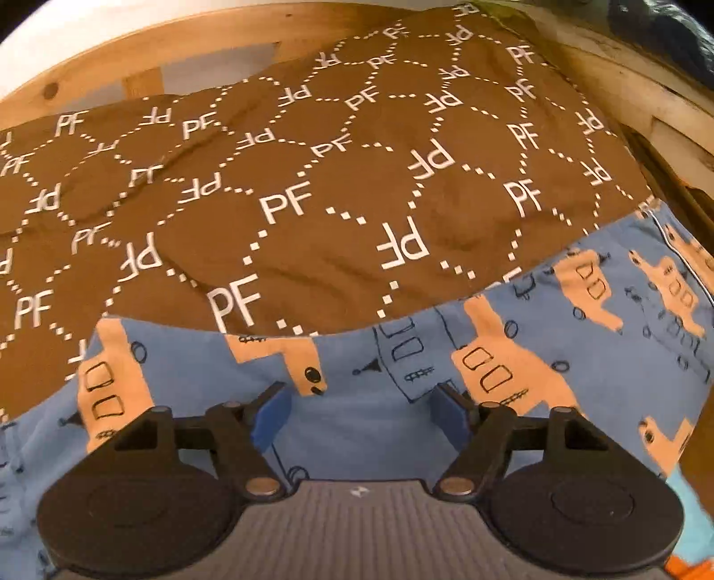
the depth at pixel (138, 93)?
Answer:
243 millimeters
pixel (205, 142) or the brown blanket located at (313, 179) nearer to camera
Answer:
The brown blanket located at (313, 179)
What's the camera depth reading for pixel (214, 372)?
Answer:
141 millimeters
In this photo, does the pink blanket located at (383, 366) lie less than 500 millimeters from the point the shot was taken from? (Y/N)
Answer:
This image doesn't seem to have a pink blanket in it.
